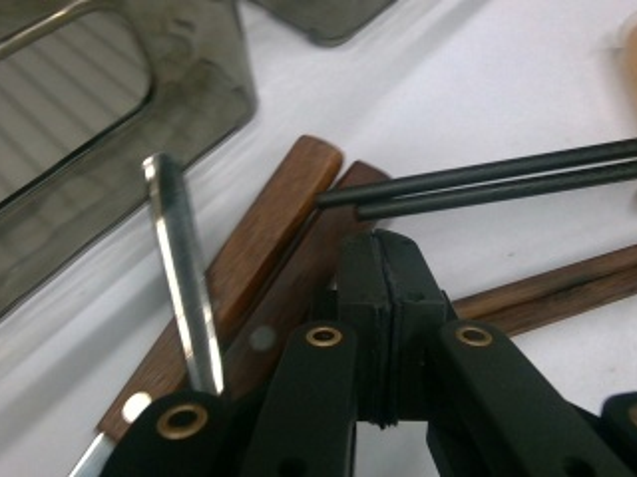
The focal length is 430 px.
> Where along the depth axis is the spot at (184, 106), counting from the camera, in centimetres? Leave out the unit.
12.6
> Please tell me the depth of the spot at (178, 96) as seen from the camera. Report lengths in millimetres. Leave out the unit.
122
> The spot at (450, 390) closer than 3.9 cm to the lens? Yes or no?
No
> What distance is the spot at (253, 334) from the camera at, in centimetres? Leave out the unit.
10.9
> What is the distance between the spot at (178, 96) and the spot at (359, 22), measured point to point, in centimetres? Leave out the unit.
8.6
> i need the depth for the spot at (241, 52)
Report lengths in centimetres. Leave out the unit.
13.2
